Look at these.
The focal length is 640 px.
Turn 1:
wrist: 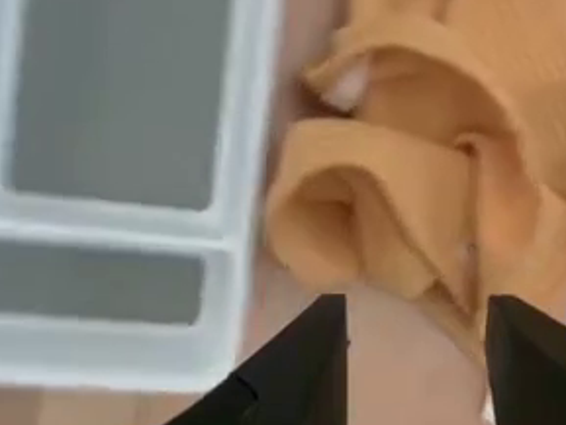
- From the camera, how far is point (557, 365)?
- 2.9 inches.
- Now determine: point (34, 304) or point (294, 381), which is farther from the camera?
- Point (34, 304).
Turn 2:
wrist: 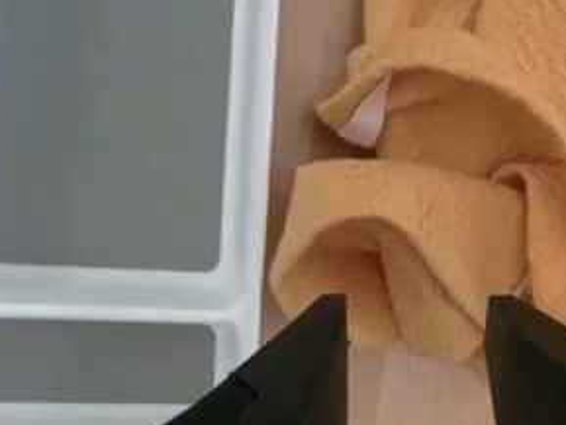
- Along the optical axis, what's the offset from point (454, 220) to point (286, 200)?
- 2.5 inches.
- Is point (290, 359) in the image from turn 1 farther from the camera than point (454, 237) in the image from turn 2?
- Nope.
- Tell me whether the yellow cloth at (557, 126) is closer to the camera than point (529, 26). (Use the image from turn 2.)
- Yep.
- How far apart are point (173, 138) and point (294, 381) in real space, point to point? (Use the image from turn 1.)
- 10.1 inches.
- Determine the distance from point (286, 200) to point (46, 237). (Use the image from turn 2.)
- 4.0 inches.
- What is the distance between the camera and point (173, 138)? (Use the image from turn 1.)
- 12.6 inches.
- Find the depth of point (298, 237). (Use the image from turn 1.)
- 11.4 inches.
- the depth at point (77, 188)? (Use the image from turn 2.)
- 10.9 inches.
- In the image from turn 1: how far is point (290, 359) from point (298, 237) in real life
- 8.2 inches.
